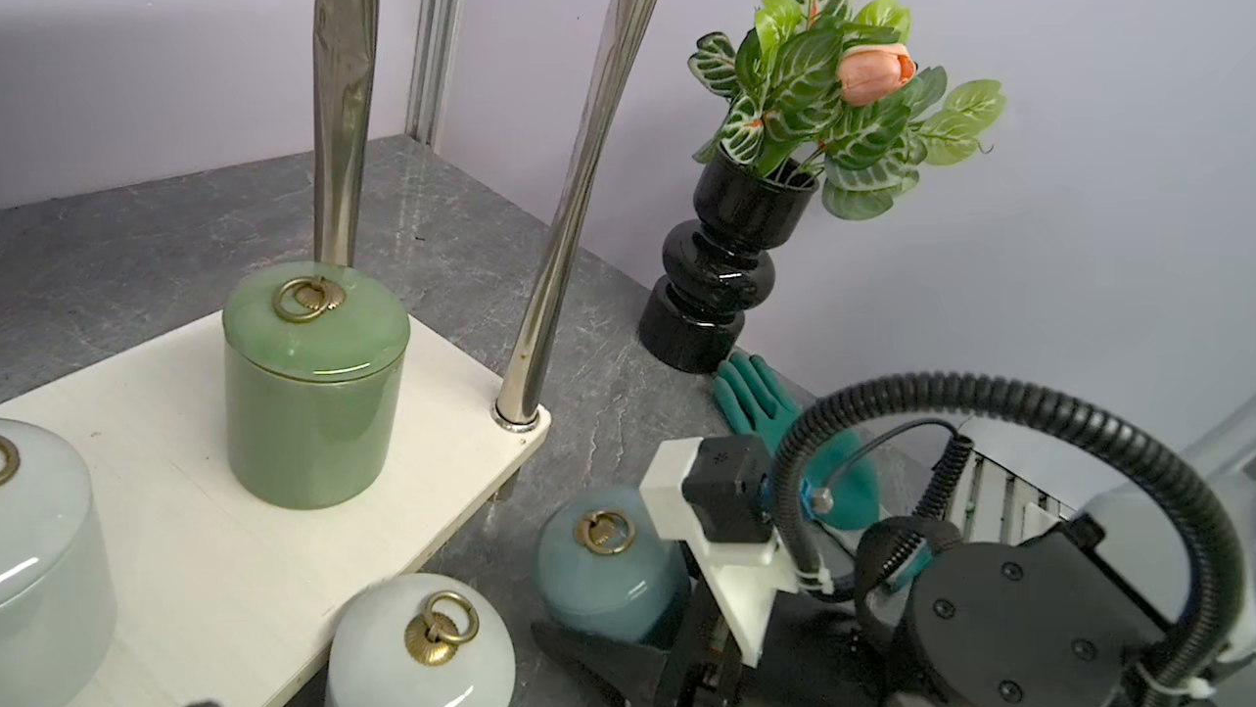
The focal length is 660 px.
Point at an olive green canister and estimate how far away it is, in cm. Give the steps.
Position in the image: (317, 330)
Edge pixels: (283, 506), (327, 264)
Size in pixels = √((327 - 283)² + (506 - 264)²) = 246 px
Actual size ≈ 10.8 cm
Depth = focal length · actual size / size in pixels = 660 · 10.8 / 246 = 29.0 cm
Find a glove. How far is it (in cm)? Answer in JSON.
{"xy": [755, 400], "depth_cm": 57.8}
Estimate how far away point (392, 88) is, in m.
0.83
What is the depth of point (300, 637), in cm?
27.5
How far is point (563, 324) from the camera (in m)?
0.62
